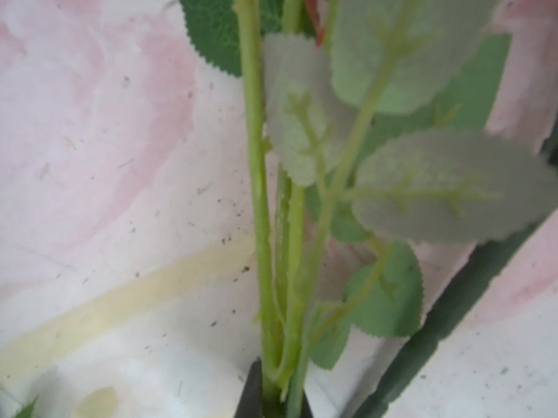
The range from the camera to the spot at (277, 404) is 7.8 cm.
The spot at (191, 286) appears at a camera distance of 9.0 cm.
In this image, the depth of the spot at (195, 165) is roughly 8.4 cm.
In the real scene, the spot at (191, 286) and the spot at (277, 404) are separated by 4.2 cm, point to point.
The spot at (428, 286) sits 9.6 cm from the camera.
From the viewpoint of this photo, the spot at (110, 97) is 8.0 cm away.
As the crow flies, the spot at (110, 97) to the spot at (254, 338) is 8.3 cm.
